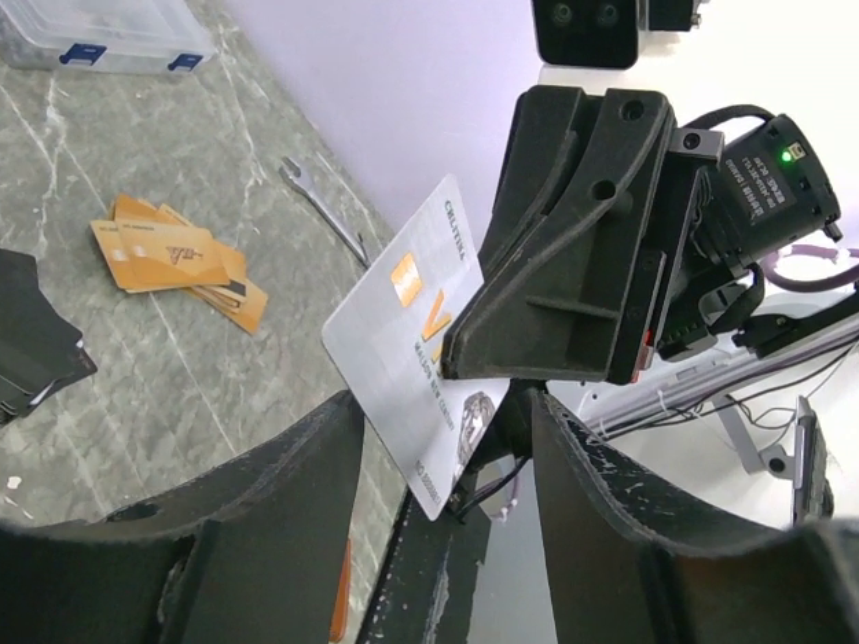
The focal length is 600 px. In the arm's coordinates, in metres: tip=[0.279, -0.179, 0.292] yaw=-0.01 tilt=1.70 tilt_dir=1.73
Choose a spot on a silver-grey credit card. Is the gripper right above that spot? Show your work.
Silver-grey credit card: pixel (429, 412)
Spot straight below the gripper: (429, 411)
Gap right in the image ≈ 0.001 m
Gap up in the image ≈ 0.001 m
Image right, in the arm's axes = (cos(yaw), sin(yaw)) = (cos(-0.01), sin(-0.01)) = (1.000, -0.010)
Image up, in the arm's axes = (-sin(yaw), cos(yaw)) = (0.010, 1.000)
Move = gap right × image right + gap up × image up = 0.001 × (1.000, -0.010) + 0.001 × (0.010, 1.000) = (0.001, 0.001) m
Target = tip + move = (0.279, -0.179) + (0.001, 0.001) = (0.280, -0.178) m
Length of the move = √(0.001² + 0.001²) = 0.001 m
Lined up (within 0.02 m)? 0.001 < 0.02, so yes
